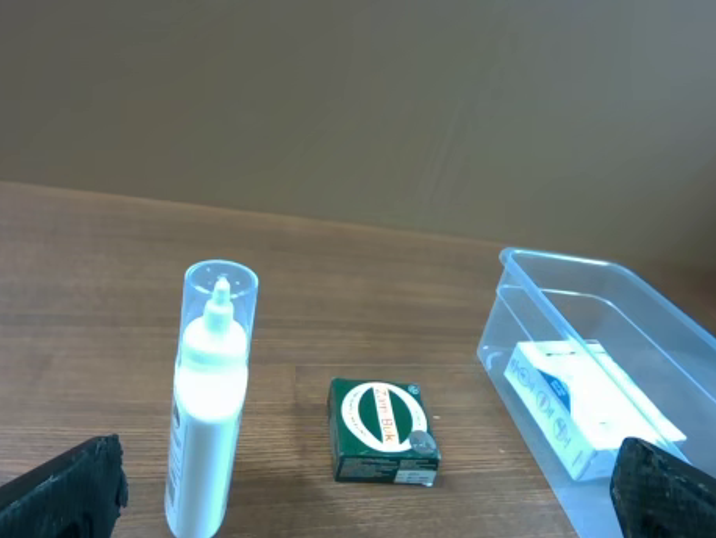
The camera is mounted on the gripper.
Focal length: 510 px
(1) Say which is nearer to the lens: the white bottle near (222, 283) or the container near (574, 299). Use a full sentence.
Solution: Looking at the white bottle near (222, 283) and the container near (574, 299), what sits nearer the lens is the white bottle.
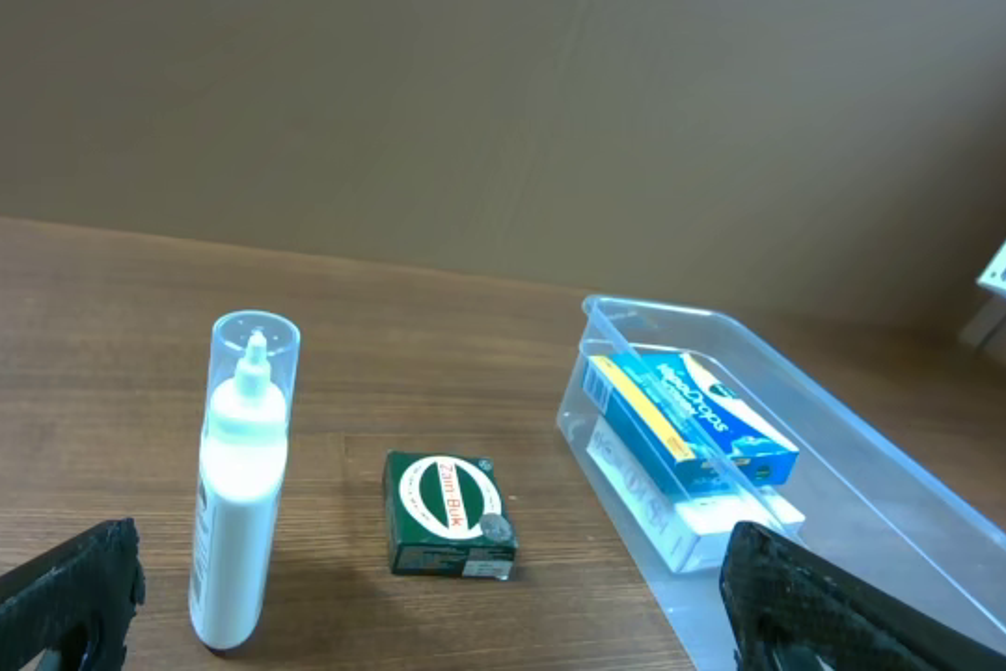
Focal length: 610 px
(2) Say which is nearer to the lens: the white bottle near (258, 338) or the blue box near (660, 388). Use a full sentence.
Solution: Looking at the white bottle near (258, 338) and the blue box near (660, 388), what sits nearer the lens is the white bottle.
